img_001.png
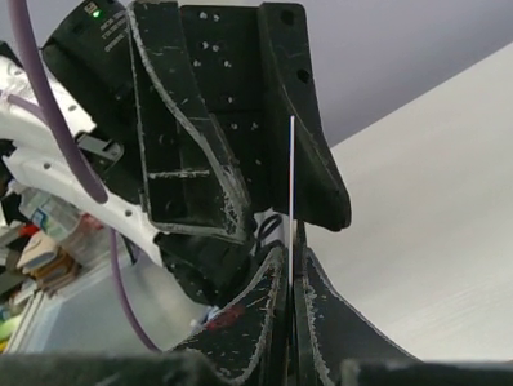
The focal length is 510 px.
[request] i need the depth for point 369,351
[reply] 7.6 cm
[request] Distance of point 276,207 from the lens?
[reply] 24.3 cm
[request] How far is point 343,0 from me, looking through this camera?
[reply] 68.9 cm
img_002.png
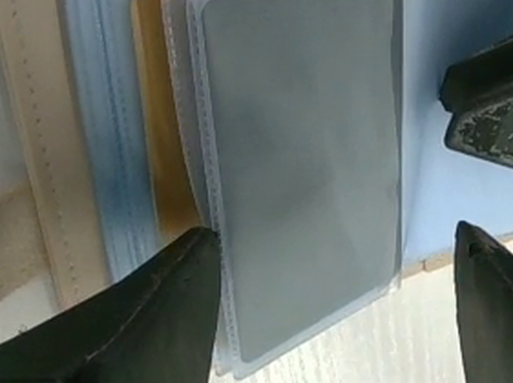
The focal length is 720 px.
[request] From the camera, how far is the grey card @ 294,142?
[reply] 16.5 cm
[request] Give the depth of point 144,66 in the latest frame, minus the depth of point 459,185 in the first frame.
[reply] -37.6 cm
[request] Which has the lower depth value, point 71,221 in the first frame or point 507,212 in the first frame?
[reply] point 507,212 in the first frame
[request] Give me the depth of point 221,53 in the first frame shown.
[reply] 23.5 cm
